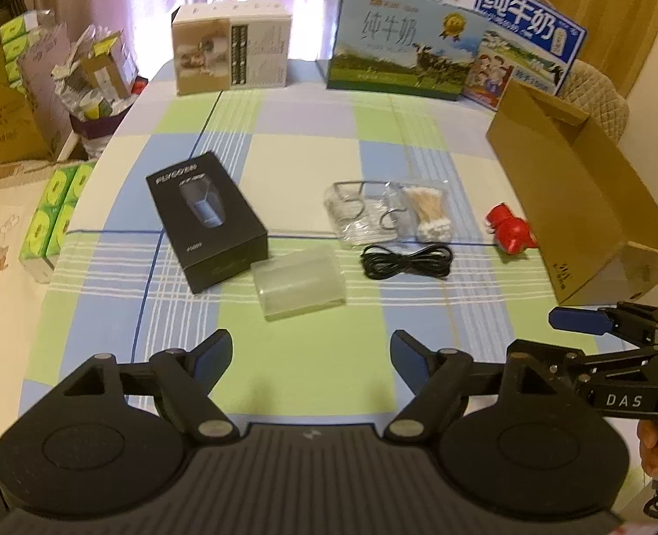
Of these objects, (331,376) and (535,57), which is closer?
(331,376)

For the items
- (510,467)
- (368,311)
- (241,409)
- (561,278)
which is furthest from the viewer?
(561,278)

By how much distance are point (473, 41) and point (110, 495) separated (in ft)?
2.191

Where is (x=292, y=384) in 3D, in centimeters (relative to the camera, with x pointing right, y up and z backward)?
(-2.8, -9.3, -24.7)

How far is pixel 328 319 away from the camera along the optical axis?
0.283m

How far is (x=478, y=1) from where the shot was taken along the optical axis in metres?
0.414

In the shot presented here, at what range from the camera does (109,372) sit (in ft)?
0.240

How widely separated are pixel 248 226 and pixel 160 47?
1.444 m

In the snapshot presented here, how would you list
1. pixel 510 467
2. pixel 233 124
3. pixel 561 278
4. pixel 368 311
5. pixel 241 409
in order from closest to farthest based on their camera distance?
pixel 510 467 → pixel 241 409 → pixel 368 311 → pixel 561 278 → pixel 233 124

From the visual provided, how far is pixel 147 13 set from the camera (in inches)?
36.36

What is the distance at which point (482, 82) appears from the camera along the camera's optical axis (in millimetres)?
544

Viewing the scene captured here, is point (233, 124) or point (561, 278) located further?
point (233, 124)

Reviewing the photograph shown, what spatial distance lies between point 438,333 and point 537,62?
1.882 feet

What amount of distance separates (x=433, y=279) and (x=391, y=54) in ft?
1.277

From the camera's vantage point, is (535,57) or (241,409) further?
(535,57)

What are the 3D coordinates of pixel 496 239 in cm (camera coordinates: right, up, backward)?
(20.3, 3.2, -35.8)

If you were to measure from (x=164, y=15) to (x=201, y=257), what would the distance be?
4.712ft

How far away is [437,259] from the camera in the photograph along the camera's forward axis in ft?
1.036

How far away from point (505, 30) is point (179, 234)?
0.656m

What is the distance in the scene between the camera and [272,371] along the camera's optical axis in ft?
0.818

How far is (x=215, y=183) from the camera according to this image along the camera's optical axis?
0.949ft

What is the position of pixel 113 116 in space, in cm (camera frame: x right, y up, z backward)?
(-64.3, 45.1, -74.2)

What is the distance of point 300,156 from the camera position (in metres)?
0.392
